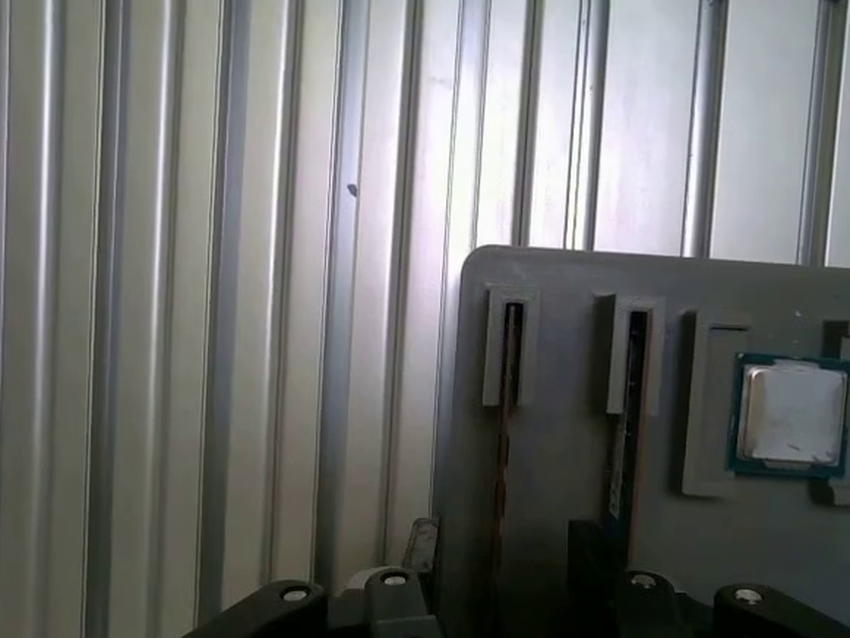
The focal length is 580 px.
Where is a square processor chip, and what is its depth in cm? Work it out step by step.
Location: (790, 401)
Opposite edges: (786, 474), (794, 357)
Apparent size = sqrt((794 - 786)**2 + (474 - 357)**2) = 117 px
True size ~ 3.6 cm
Distance = focal length * true size / apparent size = 580 * 3.6 / 117 = 17.8 cm
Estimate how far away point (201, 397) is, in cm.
19.5
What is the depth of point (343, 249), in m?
0.193
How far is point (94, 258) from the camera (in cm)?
19.3
